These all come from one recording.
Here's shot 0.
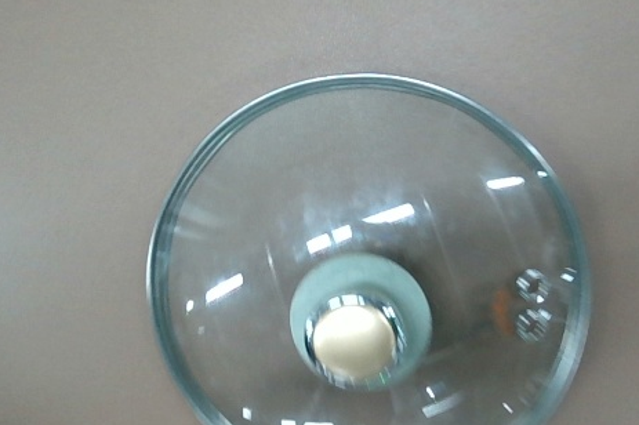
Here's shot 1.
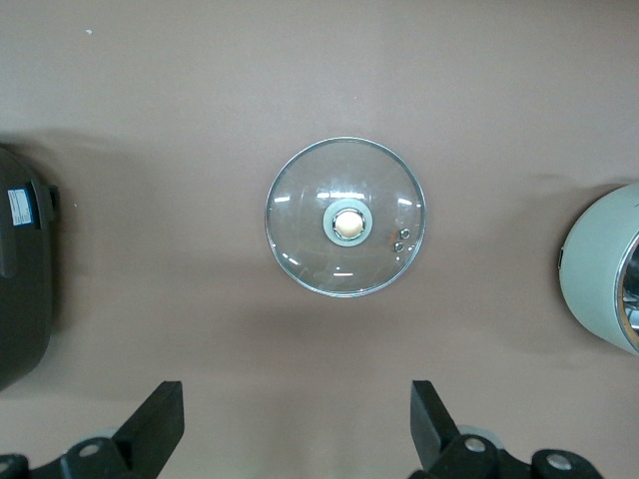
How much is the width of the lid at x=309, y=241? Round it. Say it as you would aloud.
twenty-four centimetres
